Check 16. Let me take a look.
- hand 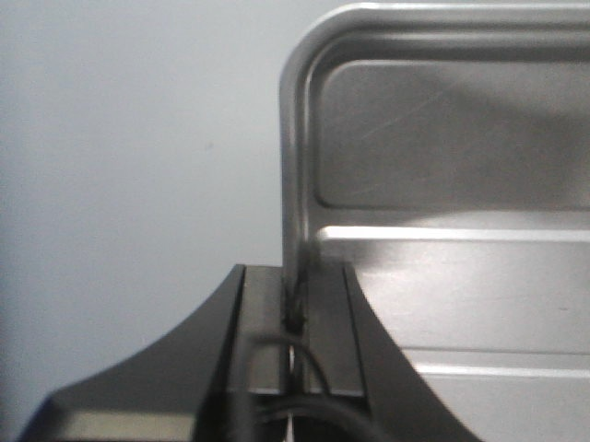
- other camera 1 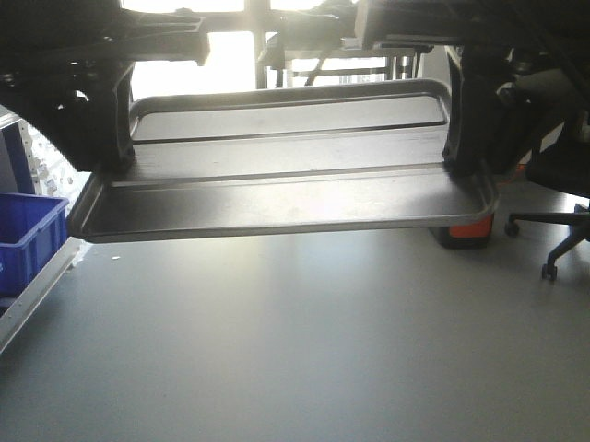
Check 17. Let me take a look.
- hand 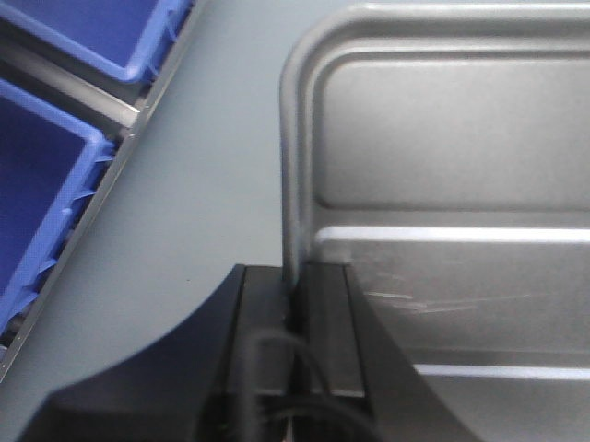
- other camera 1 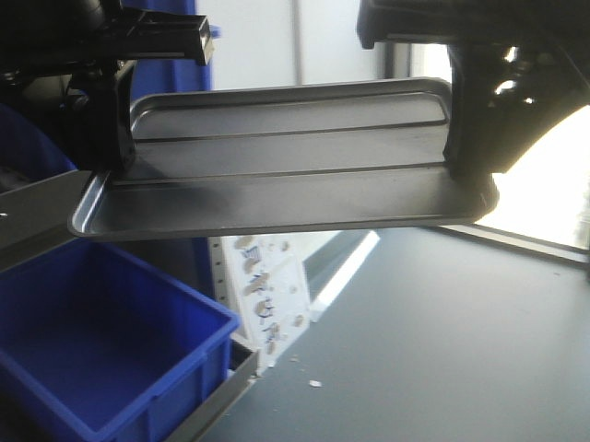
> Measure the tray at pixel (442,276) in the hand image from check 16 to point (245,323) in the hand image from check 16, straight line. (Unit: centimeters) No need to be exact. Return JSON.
{"value_cm": 7}
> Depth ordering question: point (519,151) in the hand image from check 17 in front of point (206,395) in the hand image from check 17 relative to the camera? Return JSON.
{"value": false}
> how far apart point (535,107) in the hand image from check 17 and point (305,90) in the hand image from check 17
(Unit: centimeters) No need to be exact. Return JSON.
{"value_cm": 6}
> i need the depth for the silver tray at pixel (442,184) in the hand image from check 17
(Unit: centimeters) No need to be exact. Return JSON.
{"value_cm": 12}
